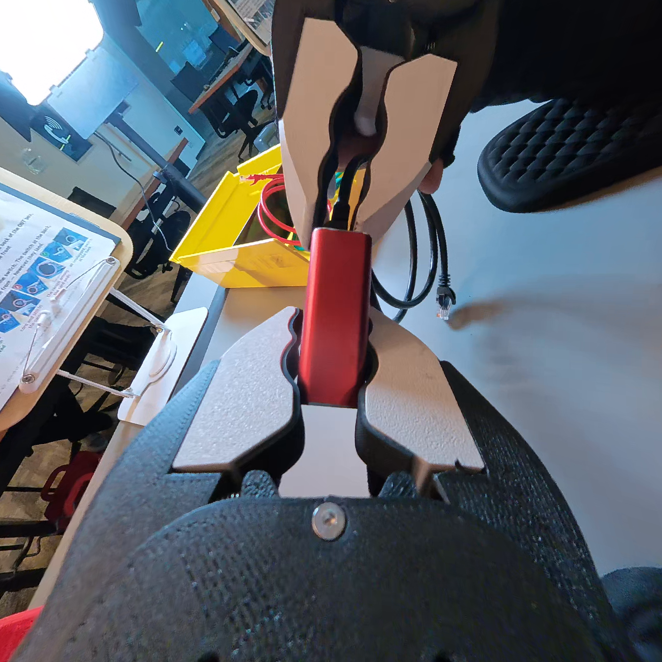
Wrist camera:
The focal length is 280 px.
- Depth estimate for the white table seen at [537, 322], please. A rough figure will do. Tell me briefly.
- That's 21 centimetres.
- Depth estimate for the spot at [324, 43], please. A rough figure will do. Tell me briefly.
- That's 12 centimetres.
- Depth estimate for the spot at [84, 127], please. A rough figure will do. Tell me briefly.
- That's 56 centimetres.
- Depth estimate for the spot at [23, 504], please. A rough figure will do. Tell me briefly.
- That's 233 centimetres.
